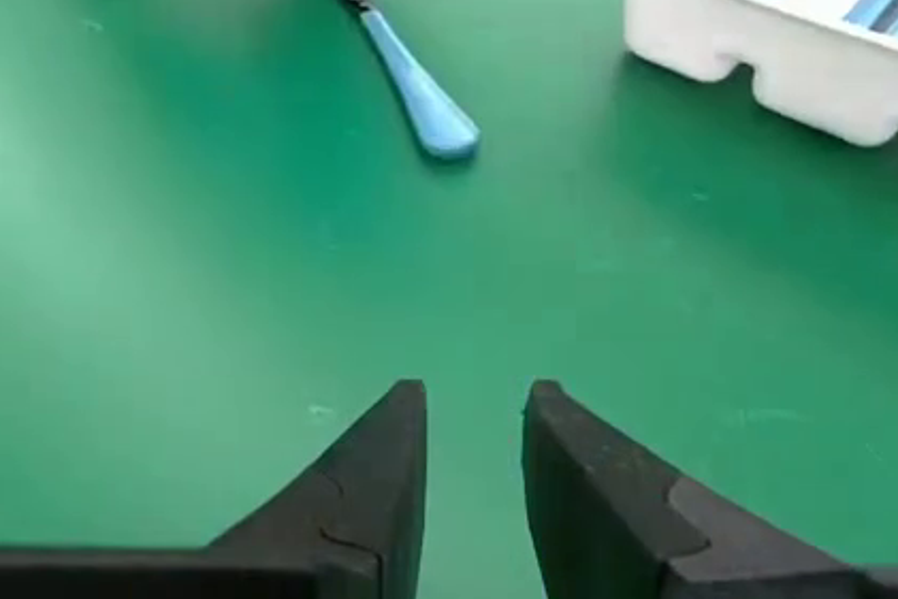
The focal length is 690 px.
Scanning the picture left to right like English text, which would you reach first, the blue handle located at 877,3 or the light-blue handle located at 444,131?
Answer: the light-blue handle
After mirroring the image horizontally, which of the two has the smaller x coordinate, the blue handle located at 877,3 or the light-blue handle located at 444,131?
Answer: the blue handle
